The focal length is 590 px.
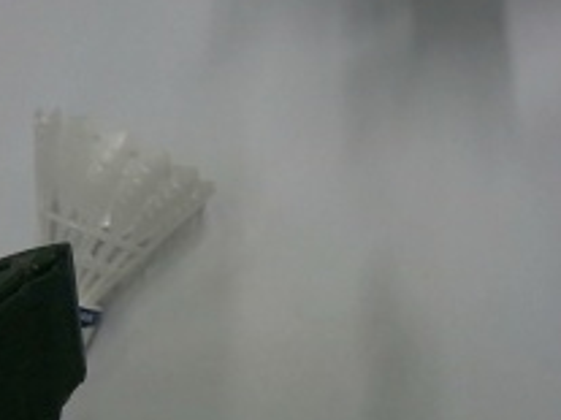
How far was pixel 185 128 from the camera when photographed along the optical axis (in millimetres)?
250

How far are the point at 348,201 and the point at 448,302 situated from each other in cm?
5.4

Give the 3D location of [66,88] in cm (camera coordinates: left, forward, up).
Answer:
(9.3, 26.6, 5.3)

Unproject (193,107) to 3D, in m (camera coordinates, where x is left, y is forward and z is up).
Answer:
(0.036, 0.255, 0.043)

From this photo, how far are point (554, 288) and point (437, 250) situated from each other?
43 mm

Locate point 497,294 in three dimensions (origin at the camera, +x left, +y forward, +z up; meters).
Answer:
(-0.078, 0.205, -0.030)

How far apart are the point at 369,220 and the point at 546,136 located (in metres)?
0.08

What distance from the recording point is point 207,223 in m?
0.23

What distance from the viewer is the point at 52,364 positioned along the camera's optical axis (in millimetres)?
82

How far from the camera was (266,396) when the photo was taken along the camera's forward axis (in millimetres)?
197

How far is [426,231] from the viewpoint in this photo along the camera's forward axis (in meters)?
0.22

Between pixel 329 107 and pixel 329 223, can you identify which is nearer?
pixel 329 223

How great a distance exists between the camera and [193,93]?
25.8cm

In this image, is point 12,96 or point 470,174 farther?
point 12,96

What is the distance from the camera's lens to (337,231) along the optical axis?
8.74 inches

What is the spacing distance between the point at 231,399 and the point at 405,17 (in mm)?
180

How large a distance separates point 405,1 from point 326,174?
96 mm

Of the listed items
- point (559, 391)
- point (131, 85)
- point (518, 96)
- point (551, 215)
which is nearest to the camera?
point (559, 391)

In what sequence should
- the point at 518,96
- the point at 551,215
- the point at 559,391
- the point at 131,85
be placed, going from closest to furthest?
the point at 559,391
the point at 551,215
the point at 518,96
the point at 131,85

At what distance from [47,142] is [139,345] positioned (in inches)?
2.98

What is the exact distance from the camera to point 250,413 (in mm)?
195

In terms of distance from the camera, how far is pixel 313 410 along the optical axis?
0.634 ft

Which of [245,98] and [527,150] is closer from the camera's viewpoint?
[527,150]
